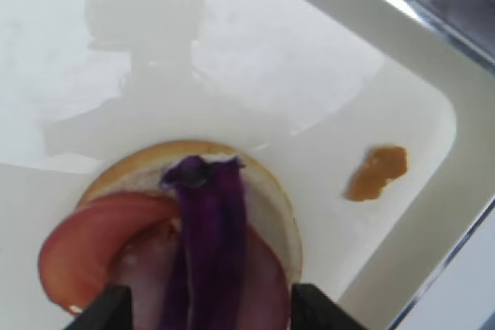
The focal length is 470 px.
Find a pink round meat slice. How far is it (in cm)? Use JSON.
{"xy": [262, 301], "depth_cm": 15.9}
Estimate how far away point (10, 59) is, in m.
0.155
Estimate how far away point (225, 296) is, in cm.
14.6
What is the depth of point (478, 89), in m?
0.167
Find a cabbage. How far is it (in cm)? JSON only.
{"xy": [203, 289], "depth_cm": 14.2}
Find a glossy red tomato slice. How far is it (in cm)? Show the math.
Location: (87, 256)
Edges: (44, 290), (154, 195)
Size in the image = sqrt((154 - 44)**2 + (290 - 195)**2) = 145 px
Real size ~ 5.3 cm
Depth = focal length * real size / size in the image = 470 * 5.3 / 145 = 17.2 cm
